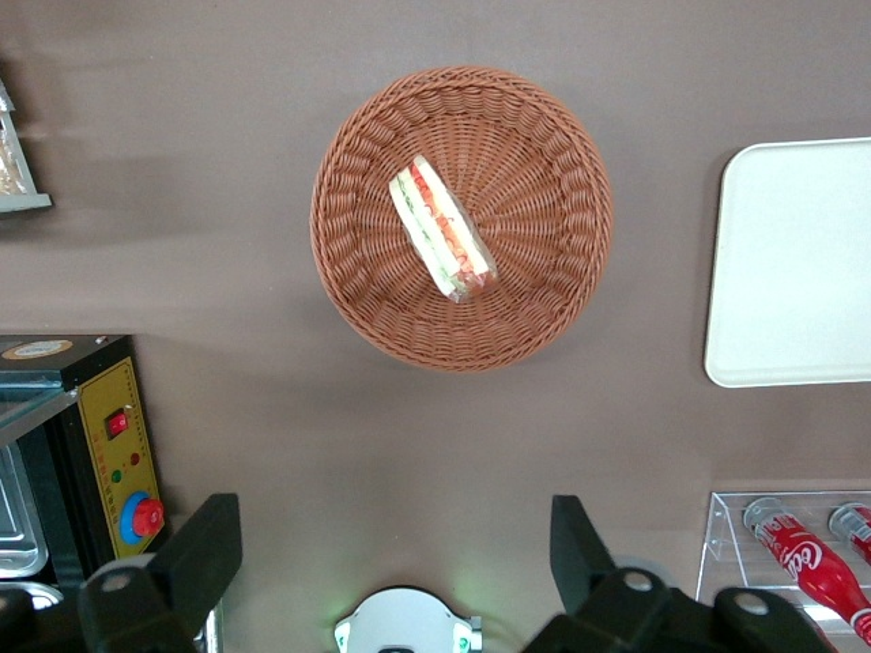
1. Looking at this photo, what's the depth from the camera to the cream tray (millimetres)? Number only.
567
